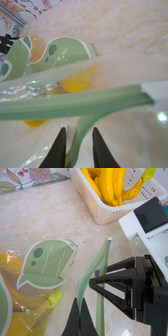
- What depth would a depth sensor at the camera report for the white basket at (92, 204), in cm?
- 30.3 cm
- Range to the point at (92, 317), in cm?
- 22.7 cm
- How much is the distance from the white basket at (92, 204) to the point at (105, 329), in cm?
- 32.2 cm
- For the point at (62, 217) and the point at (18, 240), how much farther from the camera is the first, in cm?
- 6.5 cm
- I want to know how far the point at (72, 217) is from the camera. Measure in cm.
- 34.1 cm
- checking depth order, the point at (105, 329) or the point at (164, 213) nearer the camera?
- the point at (164, 213)
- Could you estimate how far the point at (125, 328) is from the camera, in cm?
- 23.2 cm
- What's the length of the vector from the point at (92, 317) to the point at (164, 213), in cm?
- 23.1 cm
